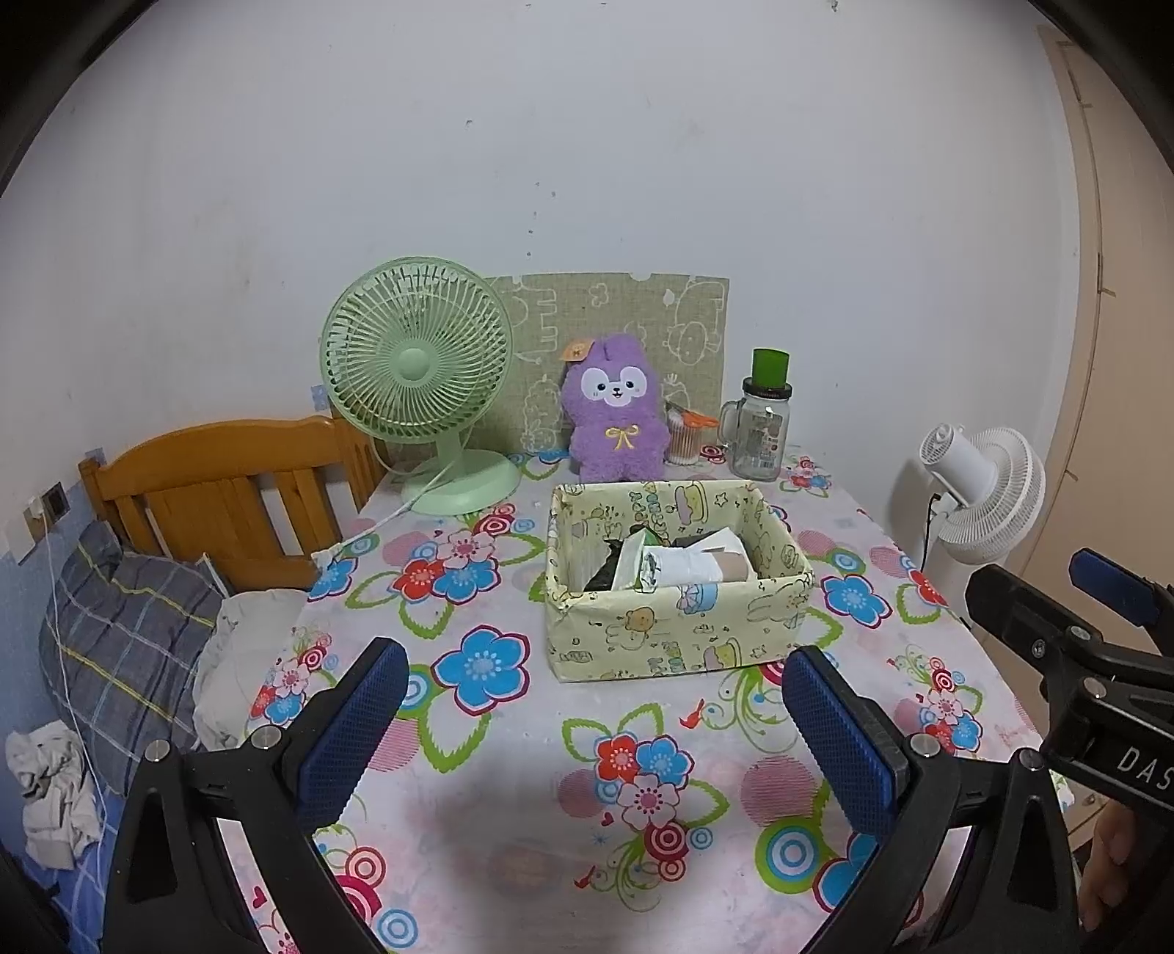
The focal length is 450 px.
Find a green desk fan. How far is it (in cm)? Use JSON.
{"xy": [417, 343], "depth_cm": 41.3}
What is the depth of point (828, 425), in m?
0.74
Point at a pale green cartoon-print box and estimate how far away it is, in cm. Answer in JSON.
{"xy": [629, 634], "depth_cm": 30.6}
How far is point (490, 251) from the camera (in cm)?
56.3
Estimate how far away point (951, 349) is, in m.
0.66
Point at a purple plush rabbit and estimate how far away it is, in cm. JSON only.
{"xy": [613, 389], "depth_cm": 59.6}
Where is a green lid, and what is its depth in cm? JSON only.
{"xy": [768, 372], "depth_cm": 55.9}
